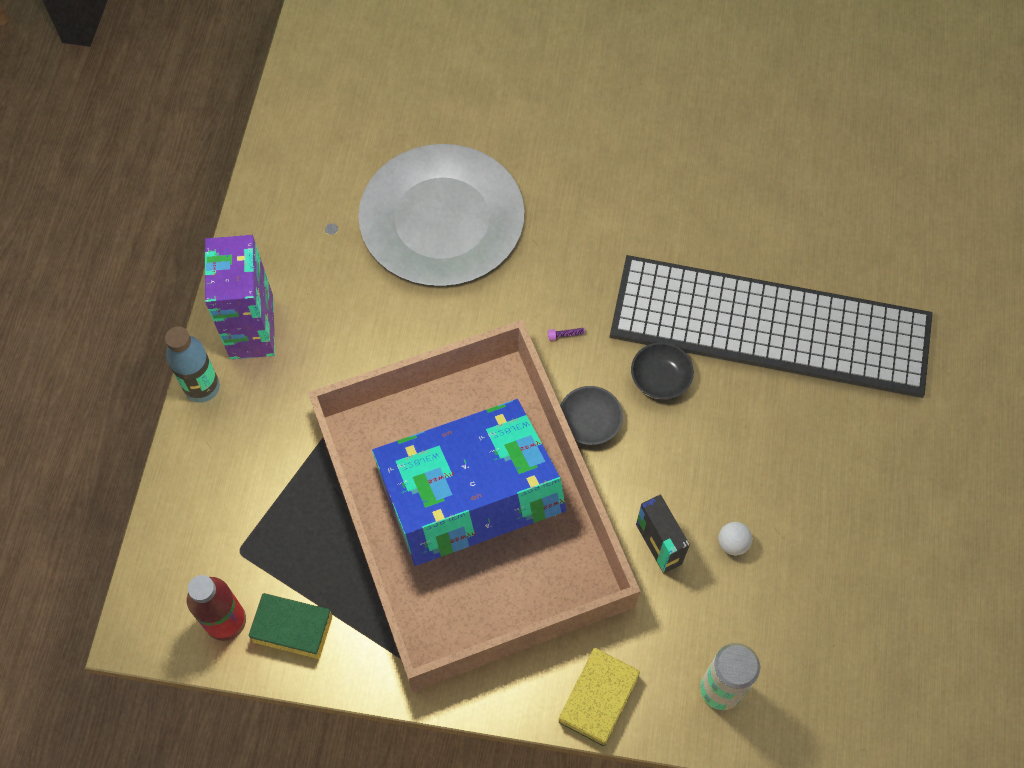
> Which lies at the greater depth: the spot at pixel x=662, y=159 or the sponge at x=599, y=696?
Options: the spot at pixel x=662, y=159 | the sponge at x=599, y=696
the spot at pixel x=662, y=159
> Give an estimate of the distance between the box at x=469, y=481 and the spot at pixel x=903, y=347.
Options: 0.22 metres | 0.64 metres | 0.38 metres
0.64 metres
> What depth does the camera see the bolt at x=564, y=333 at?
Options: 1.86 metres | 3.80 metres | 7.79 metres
1.86 metres
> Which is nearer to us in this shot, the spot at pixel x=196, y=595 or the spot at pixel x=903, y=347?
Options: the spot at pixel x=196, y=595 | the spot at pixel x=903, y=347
the spot at pixel x=196, y=595
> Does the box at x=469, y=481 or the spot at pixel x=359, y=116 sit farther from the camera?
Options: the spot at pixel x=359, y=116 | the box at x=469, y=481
the spot at pixel x=359, y=116
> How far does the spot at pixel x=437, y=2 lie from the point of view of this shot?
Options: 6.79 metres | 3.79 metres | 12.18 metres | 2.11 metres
2.11 metres
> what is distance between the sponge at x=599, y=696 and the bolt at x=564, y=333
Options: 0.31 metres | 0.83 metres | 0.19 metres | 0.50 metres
0.50 metres
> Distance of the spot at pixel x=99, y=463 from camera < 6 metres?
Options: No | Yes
Yes
